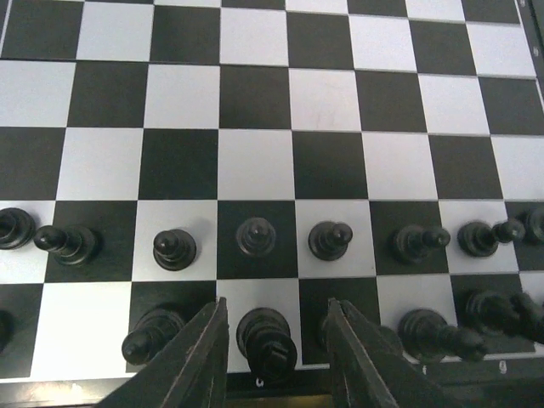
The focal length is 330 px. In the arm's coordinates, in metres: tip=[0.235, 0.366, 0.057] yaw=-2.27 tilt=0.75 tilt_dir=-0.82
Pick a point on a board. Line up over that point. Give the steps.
Board: pixel (199, 116)
Going straight down, the gripper lands at: (271, 317)
Offset right in the image: about -0.031 m
Offset up in the image: about 0.081 m
Image right, in the arm's axes = (cos(yaw), sin(yaw)) = (cos(-2.27), sin(-2.27)) = (-0.644, -0.765)
Image up, in the arm's axes = (-sin(yaw), cos(yaw)) = (0.765, -0.644)
Move = offset right * image right + offset up * image up = -0.031 * (-0.644, -0.765) + 0.081 * (0.765, -0.644) = (0.082, -0.028) m
Goal = tip + move = (0.235, 0.366) + (0.082, -0.028) = (0.317, 0.338) m
Distance to move = sqrt(0.082^2 + (-0.028)^2) = 0.087 m
Lined up to begin with (within 0.02 m)? 0.087 >= 0.02, so no
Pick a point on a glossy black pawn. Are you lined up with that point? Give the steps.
Glossy black pawn: pixel (18, 225)
Going straight down, the gripper lands at: (271, 317)
Offset right in the image: about -0.092 m
Offset up in the image: about 0.031 m
Image right, in the arm's axes = (cos(yaw), sin(yaw)) = (cos(-2.27), sin(-2.27)) = (-0.644, -0.765)
Image up, in the arm's axes = (-sin(yaw), cos(yaw)) = (0.765, -0.644)
Move = offset right * image right + offset up * image up = -0.092 * (-0.644, -0.765) + 0.031 * (0.765, -0.644) = (0.083, 0.050) m
Goal = tip + move = (0.235, 0.366) + (0.083, 0.050) = (0.318, 0.416) m
Distance to move = sqrt(0.083^2 + 0.050^2) = 0.097 m
Lined up (within 0.02 m)? 0.097 >= 0.02, so no
